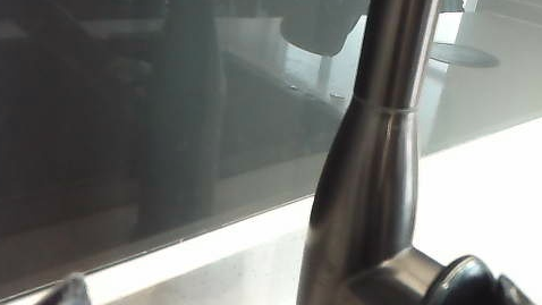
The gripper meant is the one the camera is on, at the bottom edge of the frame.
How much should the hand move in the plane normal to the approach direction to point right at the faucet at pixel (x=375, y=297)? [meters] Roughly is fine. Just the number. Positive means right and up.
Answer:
[0.02, -0.07]
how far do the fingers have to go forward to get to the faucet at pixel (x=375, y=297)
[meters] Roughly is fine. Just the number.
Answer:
0.05
